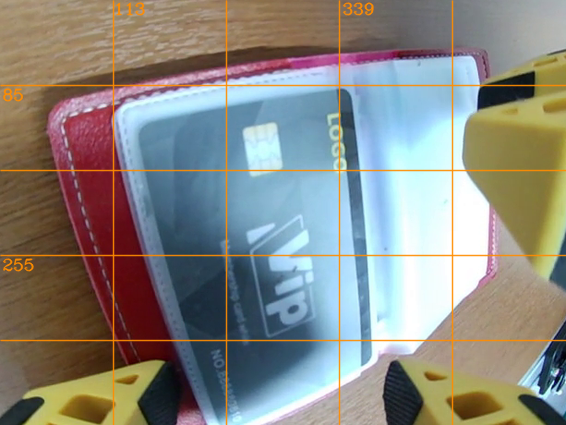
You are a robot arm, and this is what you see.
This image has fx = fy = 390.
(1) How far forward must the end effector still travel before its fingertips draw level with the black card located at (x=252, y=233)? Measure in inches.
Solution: approximately 0.5 inches
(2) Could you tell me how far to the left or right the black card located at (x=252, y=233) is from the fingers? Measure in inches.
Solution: left: 0.4 inches
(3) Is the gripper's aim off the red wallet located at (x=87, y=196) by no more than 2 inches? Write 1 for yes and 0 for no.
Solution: 0
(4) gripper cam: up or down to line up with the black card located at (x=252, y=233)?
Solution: up
